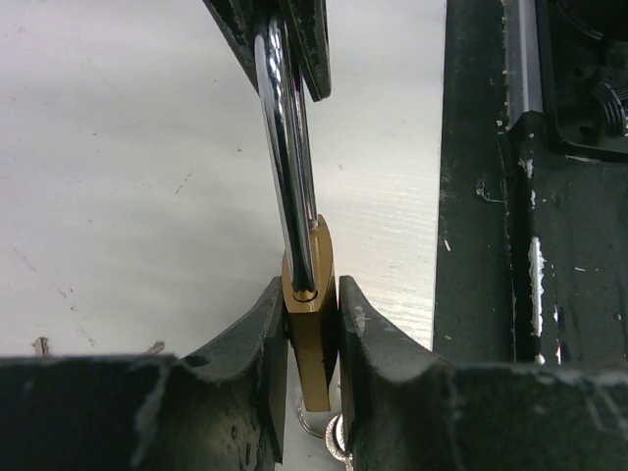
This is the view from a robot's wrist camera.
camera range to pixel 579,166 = 7.9 inches
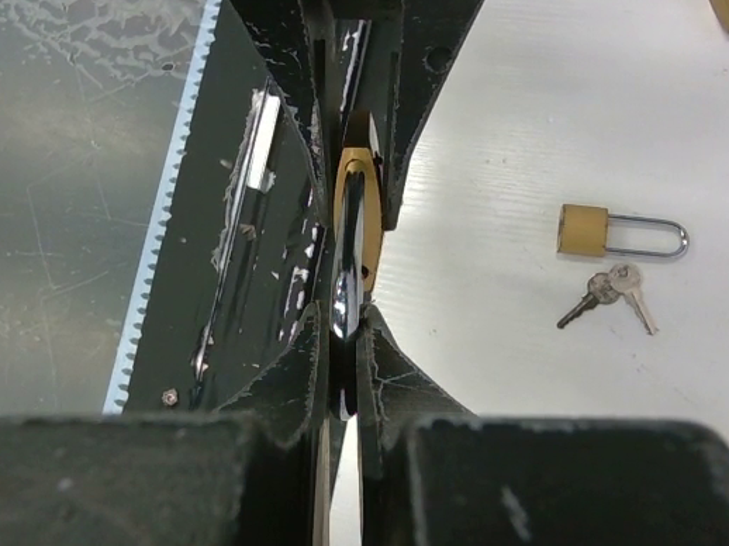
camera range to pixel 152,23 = 16.4 inches
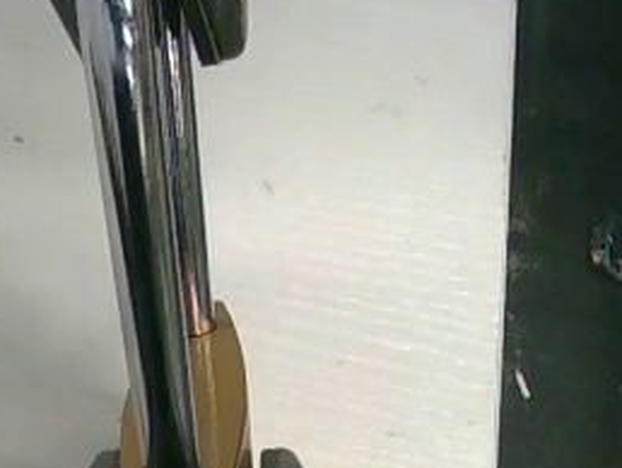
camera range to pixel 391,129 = 8.5 inches
